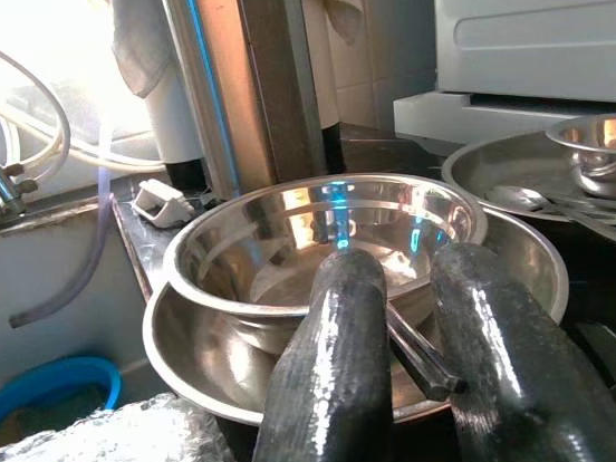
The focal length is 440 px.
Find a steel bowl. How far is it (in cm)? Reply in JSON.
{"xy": [246, 261], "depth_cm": 22.0}
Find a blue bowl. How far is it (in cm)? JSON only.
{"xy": [45, 384], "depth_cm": 48.5}
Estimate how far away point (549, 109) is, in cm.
41.3
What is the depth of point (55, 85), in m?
0.464
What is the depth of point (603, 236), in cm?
19.0
